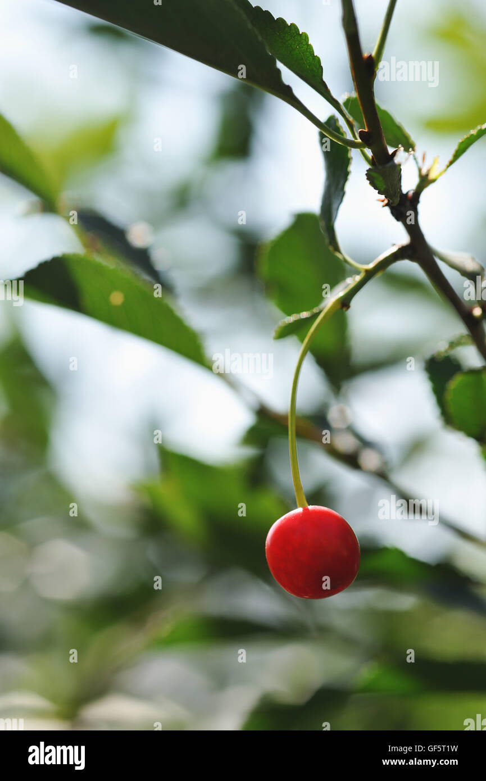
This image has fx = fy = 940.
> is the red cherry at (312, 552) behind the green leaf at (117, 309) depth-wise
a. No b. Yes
a.
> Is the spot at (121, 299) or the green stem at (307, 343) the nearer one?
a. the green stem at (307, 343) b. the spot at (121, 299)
a.
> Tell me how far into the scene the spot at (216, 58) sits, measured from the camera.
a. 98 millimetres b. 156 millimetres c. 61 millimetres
b.
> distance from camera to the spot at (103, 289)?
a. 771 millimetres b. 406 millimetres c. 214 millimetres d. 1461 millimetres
c.
